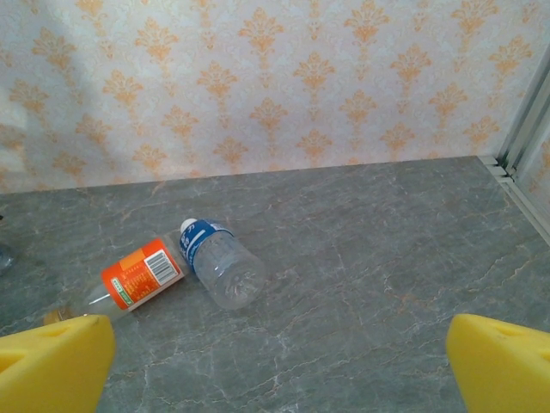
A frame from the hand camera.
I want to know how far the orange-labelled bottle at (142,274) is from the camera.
14.9in

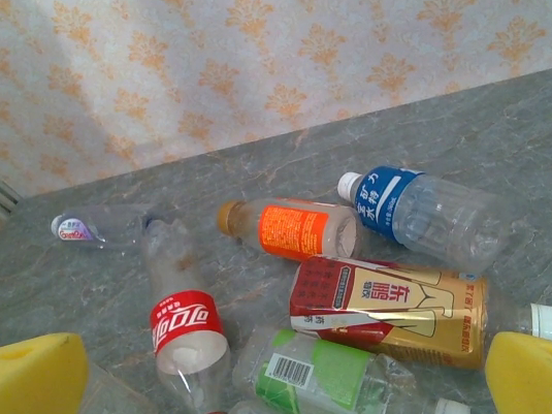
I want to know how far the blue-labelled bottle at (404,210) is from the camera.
13.1in

